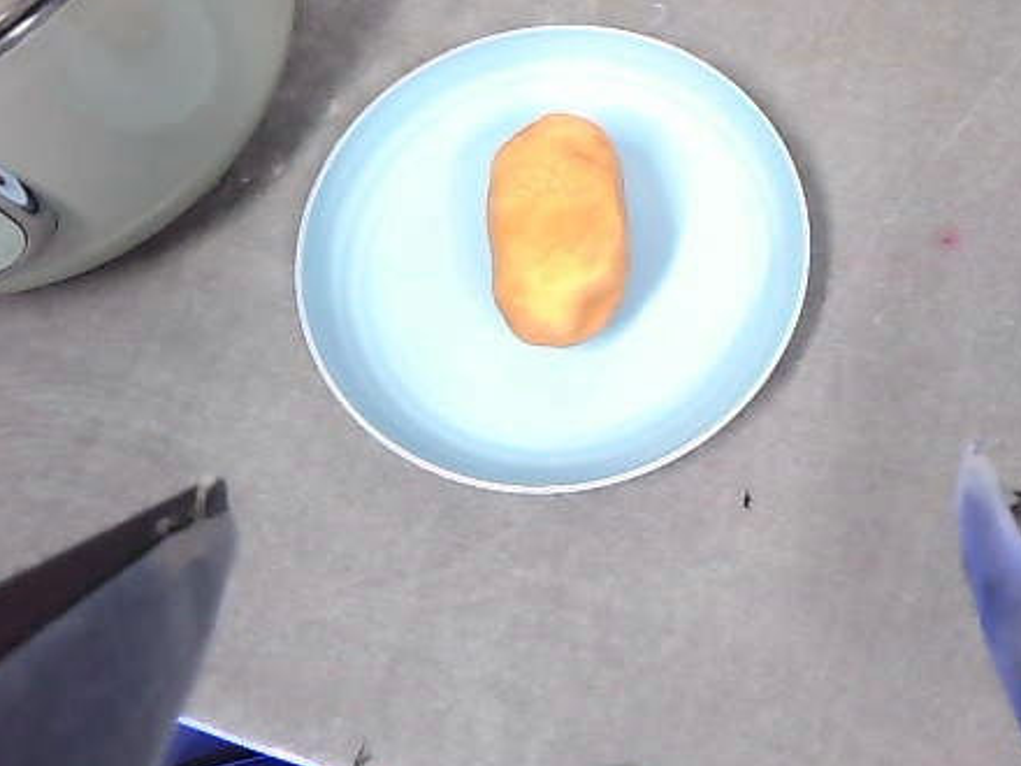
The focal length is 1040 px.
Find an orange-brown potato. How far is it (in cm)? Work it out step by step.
Position in the image: (558, 217)
Opposite edges: (558, 114), (558, 344)
Apparent size = 344 - 114 = 230 px
Physical size: about 8.7 cm
Distance = focal length * physical size / apparent size = 1040 * 8.7 / 230 = 39.3 cm
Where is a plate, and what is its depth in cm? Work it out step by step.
Position in the image: (490, 412)
Opposite edges: (298, 258), (808, 258)
Apparent size = 808 - 298 = 510 px
Physical size: about 19.9 cm
Distance = focal length * physical size / apparent size = 1040 * 19.9 / 510 = 40.6 cm
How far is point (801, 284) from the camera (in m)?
0.40
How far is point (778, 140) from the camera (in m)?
0.41
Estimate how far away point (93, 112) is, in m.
0.36
